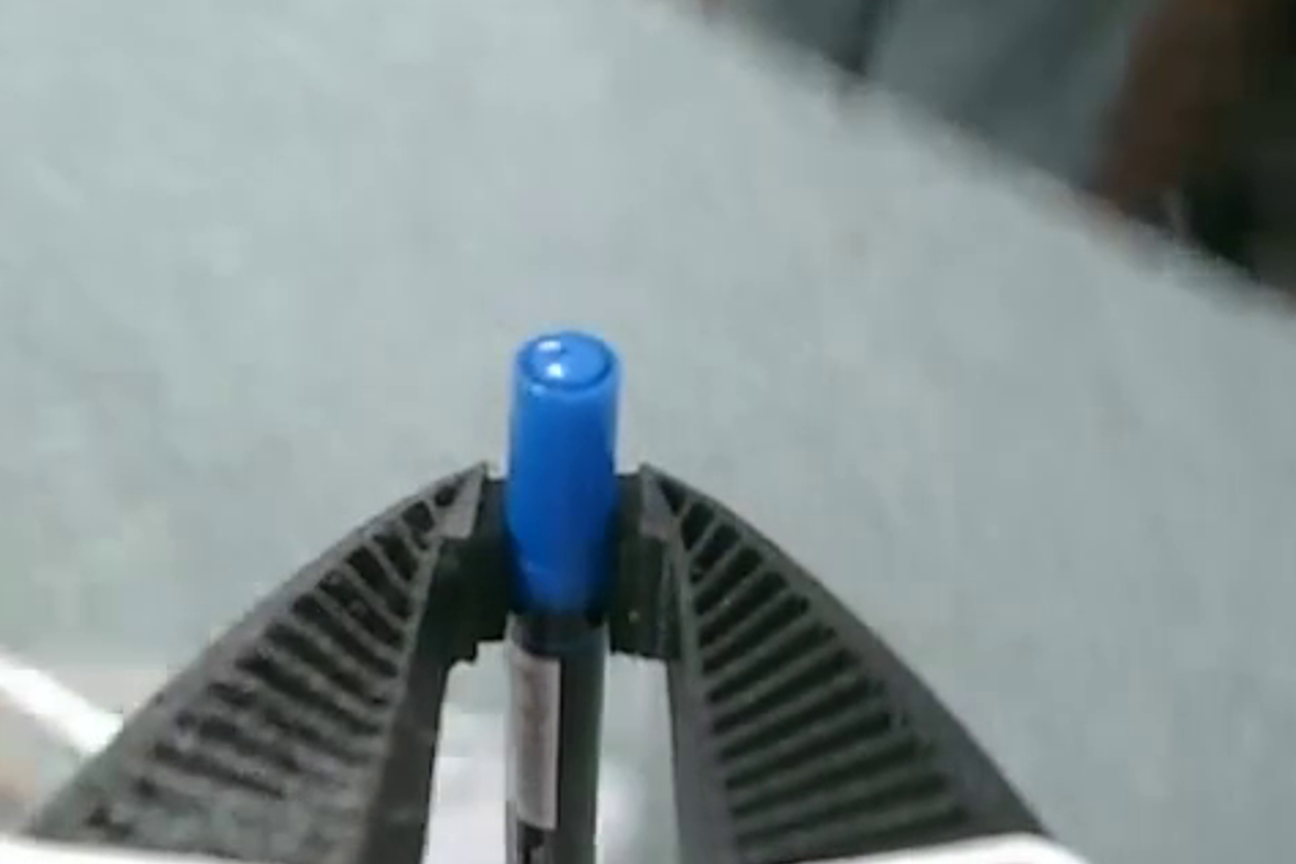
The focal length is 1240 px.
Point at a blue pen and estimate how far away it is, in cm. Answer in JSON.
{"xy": [559, 496], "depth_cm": 12.7}
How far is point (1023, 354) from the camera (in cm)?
43.8
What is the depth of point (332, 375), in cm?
43.2
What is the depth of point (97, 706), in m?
0.368
